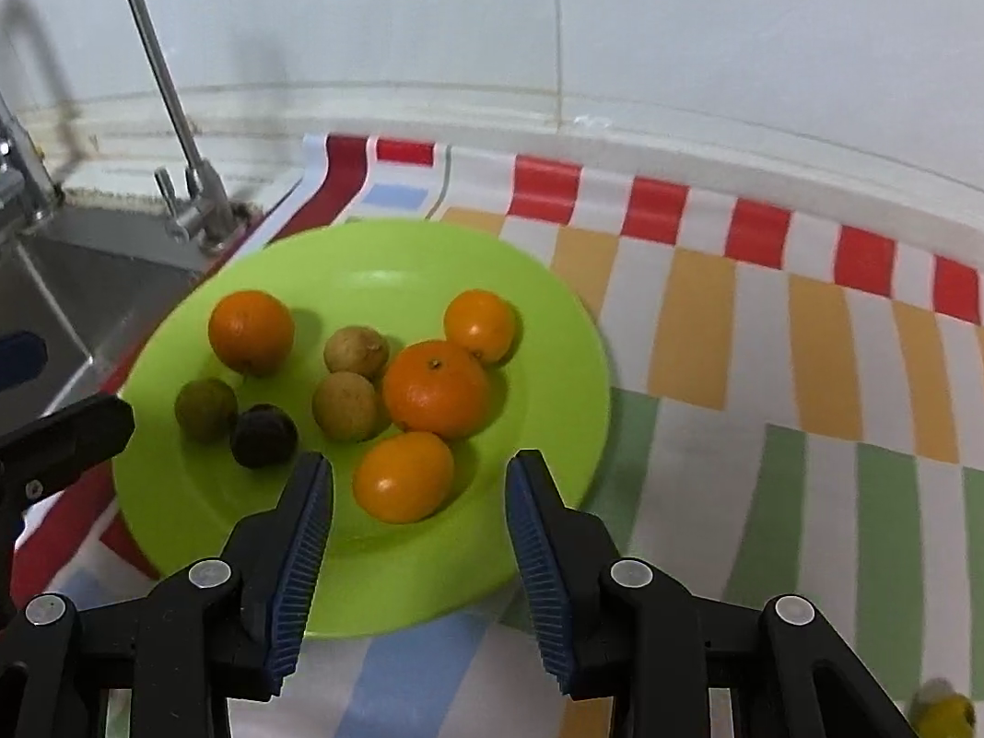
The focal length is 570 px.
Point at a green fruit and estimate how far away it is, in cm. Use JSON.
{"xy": [207, 402], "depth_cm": 23.0}
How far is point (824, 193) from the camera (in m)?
0.265
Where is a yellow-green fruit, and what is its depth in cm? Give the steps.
Location: (345, 402)
Opposite edges: (338, 372), (354, 440)
Size in pixels = √((354 − 338)² + (440 − 372)²) = 70 px
Physical size ≈ 2.8 cm
Distance from the camera = focal length × physical size / size in pixels = 570 × 2.8 / 70 = 22.8 cm
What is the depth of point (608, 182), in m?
0.319
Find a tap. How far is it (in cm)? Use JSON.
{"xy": [207, 210], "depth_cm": 36.3}
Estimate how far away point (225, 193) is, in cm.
37.4
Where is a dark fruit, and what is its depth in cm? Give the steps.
Location: (263, 439)
Opposite edges: (256, 406), (269, 465)
Size in pixels = √((269 − 256)² + (465 − 406)²) = 60 px
Physical size ≈ 2.4 cm
Distance from the camera = focal length × physical size / size in pixels = 570 × 2.4 / 60 = 22.8 cm
